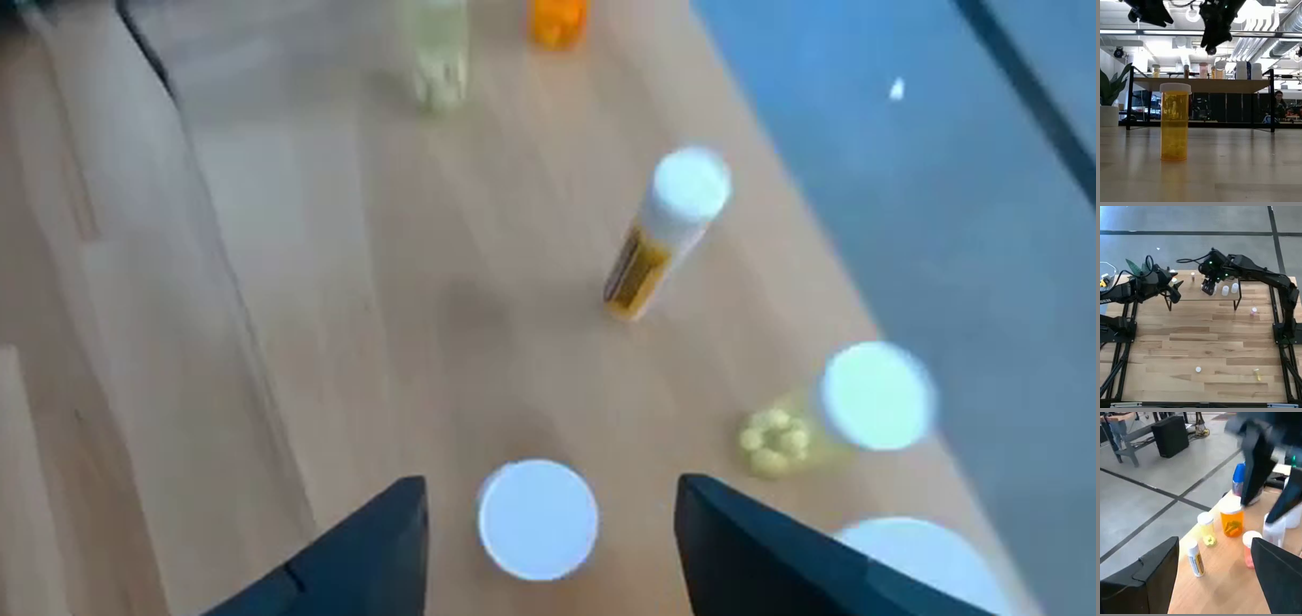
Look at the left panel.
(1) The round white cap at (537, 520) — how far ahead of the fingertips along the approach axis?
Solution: Looks like 3.6cm.
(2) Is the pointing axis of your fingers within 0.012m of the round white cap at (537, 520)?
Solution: No.
